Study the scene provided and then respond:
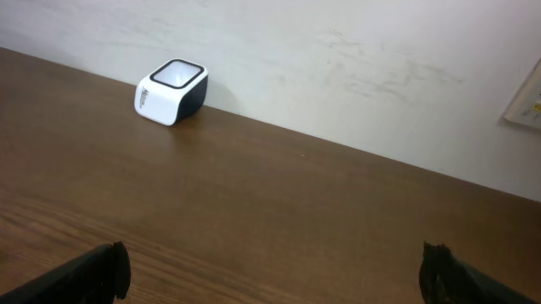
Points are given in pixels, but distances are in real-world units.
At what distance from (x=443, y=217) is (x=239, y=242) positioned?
13.56 inches

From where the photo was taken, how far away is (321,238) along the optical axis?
36.3cm

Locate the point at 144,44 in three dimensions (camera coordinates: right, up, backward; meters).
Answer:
(-0.263, 0.223, -0.608)

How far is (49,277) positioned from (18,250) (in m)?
0.263

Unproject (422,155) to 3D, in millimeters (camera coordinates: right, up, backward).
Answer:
(311, -8, -607)

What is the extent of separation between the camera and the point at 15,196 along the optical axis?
309mm

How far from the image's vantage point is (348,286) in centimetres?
30.8

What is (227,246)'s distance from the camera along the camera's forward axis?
31.8cm

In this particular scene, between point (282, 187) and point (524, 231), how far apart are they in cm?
41.8

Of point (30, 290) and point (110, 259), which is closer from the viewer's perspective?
point (30, 290)

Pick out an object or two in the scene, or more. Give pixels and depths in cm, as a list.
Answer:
- white wall panel (537, 94): 51.3 cm
- scanner (171, 91): 50.4 cm

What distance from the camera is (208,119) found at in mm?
585

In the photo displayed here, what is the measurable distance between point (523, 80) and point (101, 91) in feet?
2.555

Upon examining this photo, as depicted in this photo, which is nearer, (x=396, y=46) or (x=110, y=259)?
(x=110, y=259)

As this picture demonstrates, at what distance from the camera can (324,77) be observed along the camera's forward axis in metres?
0.574

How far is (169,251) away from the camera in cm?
29.3

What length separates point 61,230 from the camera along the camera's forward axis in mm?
285

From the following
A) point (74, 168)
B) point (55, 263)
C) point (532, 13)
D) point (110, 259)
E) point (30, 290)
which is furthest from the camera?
point (532, 13)
